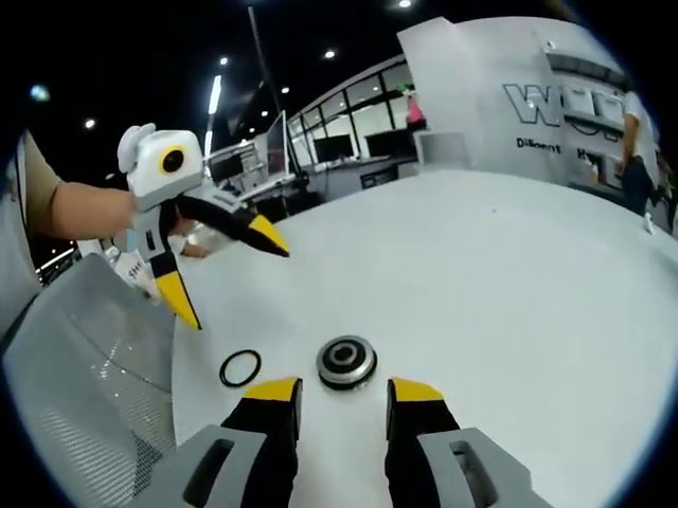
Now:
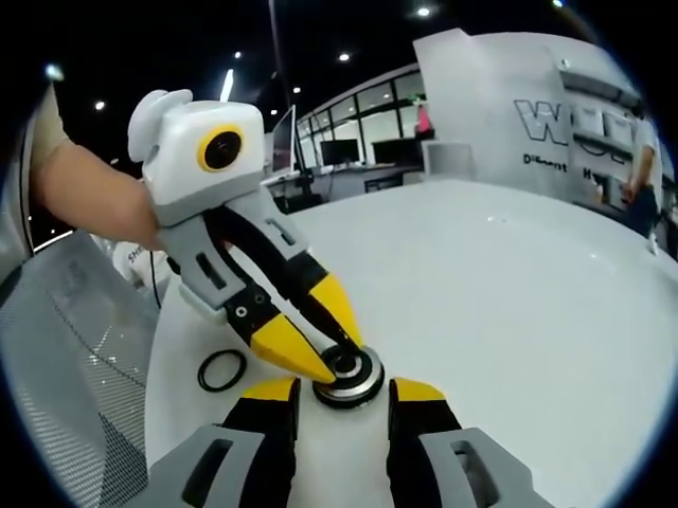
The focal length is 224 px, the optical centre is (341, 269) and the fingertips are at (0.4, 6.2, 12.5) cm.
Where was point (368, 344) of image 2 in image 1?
[361, 336]
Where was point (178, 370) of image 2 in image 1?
[201, 370]
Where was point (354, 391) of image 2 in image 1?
[352, 374]
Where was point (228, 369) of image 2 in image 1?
[246, 367]
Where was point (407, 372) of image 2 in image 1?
[404, 372]
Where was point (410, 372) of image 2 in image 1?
[407, 372]
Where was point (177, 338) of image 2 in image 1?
[196, 340]
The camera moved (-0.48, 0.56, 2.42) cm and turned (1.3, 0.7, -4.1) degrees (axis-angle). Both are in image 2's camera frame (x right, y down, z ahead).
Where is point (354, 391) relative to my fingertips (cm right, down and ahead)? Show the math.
In image 1: (352, 374)
Lens distortion: too large to triangulate
Depth by eye ~ 10.8 cm
Right of the camera ~ 0.7 cm
Down from the camera ~ 6.6 cm
Offset = (right, down, depth) - fingertips = (0.7, 6.6, 10.8) - (0.4, 6.2, 12.5) = (0.3, 0.4, -1.7) cm
Between the fingers? yes
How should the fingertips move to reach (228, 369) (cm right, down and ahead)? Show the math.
In image 1: (246, 367)
Lens distortion: too large to triangulate
Depth by eye ~ 14.9 cm
Right of the camera ~ -9.0 cm
Down from the camera ~ 8.0 cm
Offset = (right, down, depth) - fingertips = (-9.0, 8.0, 14.9) - (0.4, 6.2, 12.5) = (-9.4, 1.8, 2.4) cm
Between the fingers? no
